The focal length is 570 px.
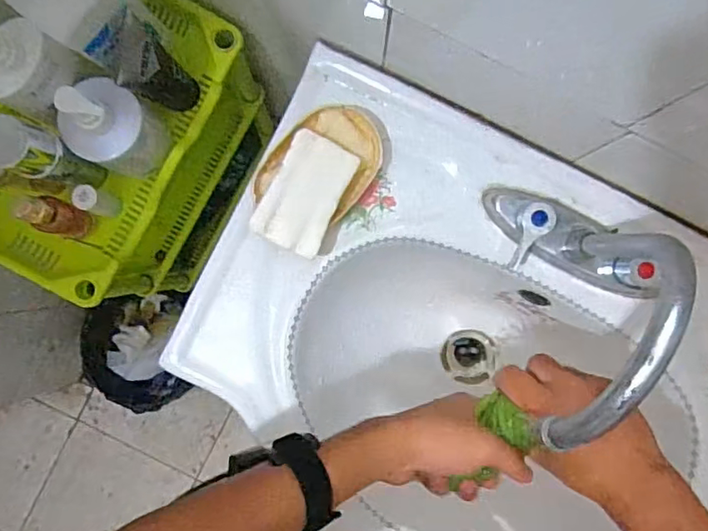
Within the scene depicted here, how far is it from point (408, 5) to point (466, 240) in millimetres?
223

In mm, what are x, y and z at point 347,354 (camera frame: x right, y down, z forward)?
(-7, 95, 605)

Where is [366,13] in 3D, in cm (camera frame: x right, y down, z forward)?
(1.2, -22.5, 50.8)

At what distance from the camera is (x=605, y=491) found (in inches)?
15.81

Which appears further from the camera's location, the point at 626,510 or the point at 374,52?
the point at 374,52

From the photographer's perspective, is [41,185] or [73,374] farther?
[73,374]

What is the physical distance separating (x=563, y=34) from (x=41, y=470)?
4.441 ft

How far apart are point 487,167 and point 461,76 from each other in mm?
92

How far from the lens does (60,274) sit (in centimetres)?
64.6

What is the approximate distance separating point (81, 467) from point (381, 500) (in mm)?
1010

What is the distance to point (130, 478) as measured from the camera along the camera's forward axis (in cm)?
132.7

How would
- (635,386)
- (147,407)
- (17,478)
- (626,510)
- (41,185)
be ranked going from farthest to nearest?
(17,478)
(147,407)
(41,185)
(626,510)
(635,386)

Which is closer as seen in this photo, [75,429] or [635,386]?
[635,386]

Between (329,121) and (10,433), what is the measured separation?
114.0 centimetres

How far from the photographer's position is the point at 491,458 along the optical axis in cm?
43.5

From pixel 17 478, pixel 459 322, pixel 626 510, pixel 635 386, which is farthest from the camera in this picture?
pixel 17 478

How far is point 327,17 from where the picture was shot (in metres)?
0.522

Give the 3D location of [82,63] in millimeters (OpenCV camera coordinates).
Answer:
(-252, -187, 528)

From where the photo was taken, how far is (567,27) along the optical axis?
525 mm

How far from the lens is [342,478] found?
15.36 inches

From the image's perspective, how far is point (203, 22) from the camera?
0.605 m

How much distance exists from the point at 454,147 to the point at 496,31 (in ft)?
0.373

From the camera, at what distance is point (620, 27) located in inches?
20.26
